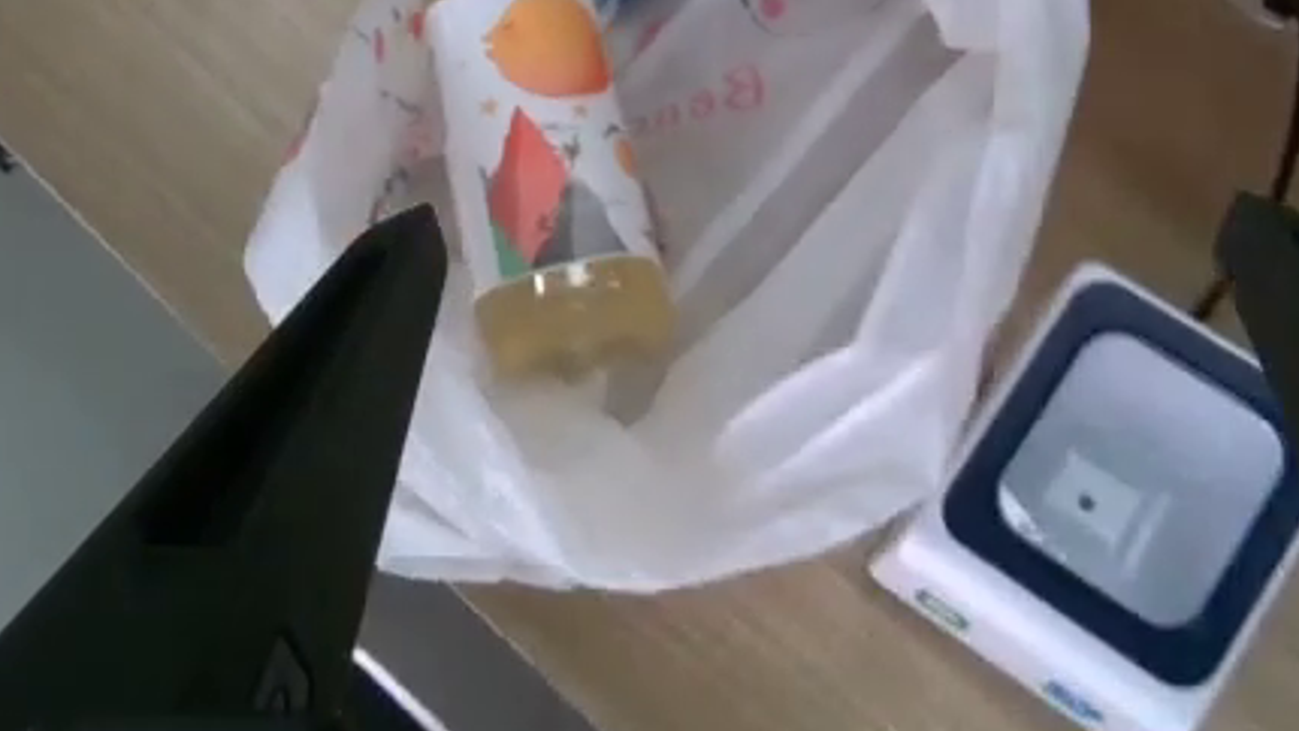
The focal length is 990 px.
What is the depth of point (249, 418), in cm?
8.4
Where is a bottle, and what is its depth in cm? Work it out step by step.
Pixel: (554, 209)
Opposite edges: (447, 151), (618, 112)
Span in the image = √((618 − 447)² + (151 − 112)²) = 175 px
Actual span ≈ 5.6 cm
Depth = focal length × actual span / span in the image = 990 × 5.6 / 175 = 31.7 cm
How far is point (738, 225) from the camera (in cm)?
35.5
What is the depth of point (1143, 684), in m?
0.261
